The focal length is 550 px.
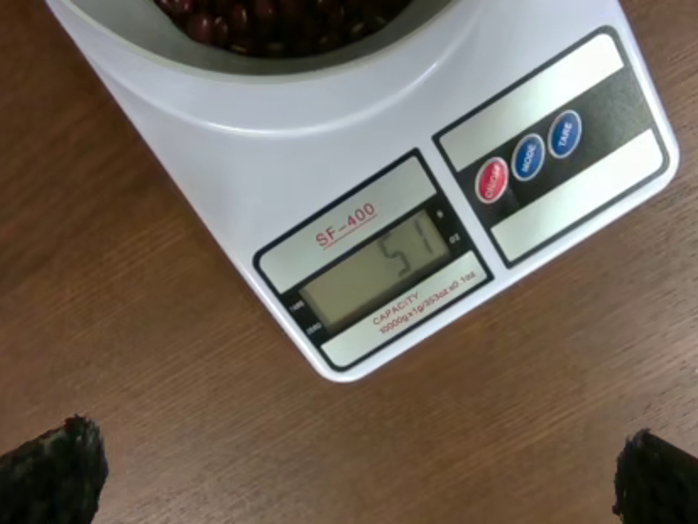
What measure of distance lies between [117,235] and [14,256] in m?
0.04

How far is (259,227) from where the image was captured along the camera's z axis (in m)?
0.19

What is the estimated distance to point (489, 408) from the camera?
8.83 inches

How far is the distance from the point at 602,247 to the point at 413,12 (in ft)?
0.40

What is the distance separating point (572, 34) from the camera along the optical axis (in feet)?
0.57

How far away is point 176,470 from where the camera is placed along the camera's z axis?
9.10 inches

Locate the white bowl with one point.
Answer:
(305, 78)

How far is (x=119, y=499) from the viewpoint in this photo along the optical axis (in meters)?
0.23

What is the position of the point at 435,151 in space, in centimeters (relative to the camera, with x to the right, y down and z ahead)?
(2.9, -3.7, 18.3)

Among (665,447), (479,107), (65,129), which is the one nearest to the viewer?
(665,447)

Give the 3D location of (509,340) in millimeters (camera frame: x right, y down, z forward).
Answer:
(65, 32, 219)

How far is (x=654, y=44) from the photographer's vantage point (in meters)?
0.20

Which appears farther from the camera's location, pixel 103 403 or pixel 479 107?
pixel 103 403

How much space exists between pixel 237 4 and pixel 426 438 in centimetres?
17.5

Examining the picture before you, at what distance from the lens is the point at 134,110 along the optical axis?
0.18 meters

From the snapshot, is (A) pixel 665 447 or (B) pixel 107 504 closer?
(A) pixel 665 447

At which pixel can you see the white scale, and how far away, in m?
[539,147], 0.185 m

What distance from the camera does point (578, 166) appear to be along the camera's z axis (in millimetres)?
187

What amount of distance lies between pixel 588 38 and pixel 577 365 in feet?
0.41
